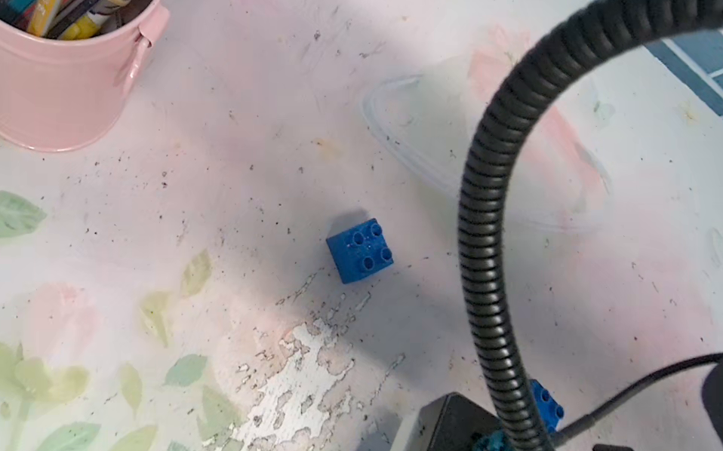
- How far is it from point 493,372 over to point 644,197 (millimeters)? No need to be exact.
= 469
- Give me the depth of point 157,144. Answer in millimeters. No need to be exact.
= 296
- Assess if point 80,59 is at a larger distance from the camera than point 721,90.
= No.
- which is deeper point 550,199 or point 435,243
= point 550,199
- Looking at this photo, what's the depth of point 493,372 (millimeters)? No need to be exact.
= 153
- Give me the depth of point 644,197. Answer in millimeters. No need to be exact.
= 561
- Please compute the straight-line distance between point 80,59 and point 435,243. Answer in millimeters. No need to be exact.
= 286
